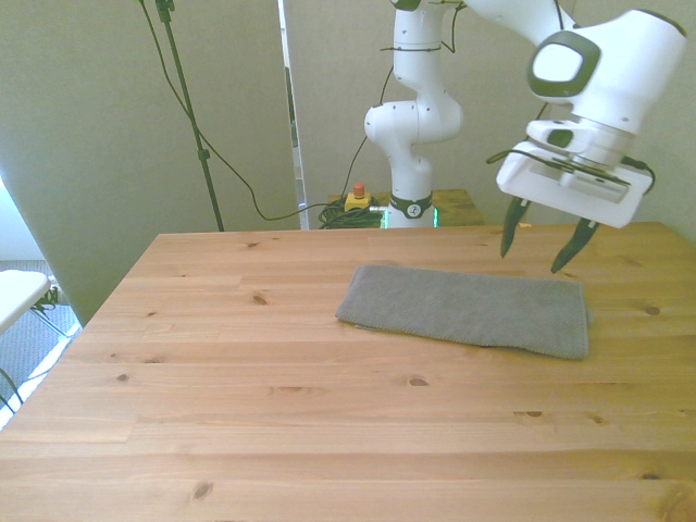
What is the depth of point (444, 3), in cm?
82.3
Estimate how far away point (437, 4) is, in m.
0.82
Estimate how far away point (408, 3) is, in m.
0.81
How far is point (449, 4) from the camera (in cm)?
83.1
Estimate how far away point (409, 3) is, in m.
0.81
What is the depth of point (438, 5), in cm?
82.6
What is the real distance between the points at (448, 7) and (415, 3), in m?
0.08
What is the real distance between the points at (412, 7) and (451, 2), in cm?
8.1
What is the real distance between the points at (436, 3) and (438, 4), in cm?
0.7
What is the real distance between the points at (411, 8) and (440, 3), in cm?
5.9
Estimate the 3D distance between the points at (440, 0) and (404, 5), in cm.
7.1
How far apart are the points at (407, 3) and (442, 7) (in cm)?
7.6
